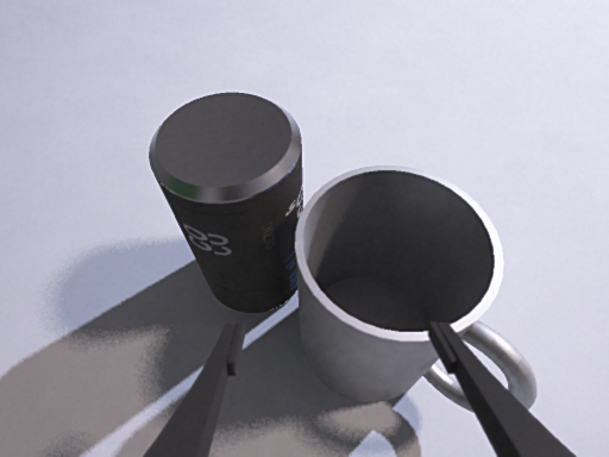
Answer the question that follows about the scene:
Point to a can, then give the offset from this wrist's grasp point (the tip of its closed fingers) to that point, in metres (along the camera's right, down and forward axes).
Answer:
[234,194], offset (-0.037, -0.043, 0.033)

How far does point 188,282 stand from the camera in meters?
0.263

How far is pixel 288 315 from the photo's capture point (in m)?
0.248

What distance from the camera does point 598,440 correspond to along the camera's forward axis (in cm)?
20.7

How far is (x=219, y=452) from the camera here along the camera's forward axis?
0.677 feet

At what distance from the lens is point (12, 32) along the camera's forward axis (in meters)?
0.441

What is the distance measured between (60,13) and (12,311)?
388 millimetres

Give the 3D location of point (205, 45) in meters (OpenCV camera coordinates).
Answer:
(-0.108, -0.198, 0.421)

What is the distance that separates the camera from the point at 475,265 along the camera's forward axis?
0.167m

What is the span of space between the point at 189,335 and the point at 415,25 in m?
0.405

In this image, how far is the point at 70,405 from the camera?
22.1 cm

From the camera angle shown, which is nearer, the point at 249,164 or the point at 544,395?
the point at 249,164

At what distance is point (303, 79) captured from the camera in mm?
386

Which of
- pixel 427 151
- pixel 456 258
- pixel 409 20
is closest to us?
pixel 456 258

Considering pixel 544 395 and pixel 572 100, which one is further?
pixel 572 100

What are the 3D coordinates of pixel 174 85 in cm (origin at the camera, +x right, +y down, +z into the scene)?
(-12.8, -14.1, 38.3)

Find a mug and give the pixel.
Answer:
(397, 281)

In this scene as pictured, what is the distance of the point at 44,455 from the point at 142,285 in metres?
0.103

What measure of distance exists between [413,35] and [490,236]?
0.353m
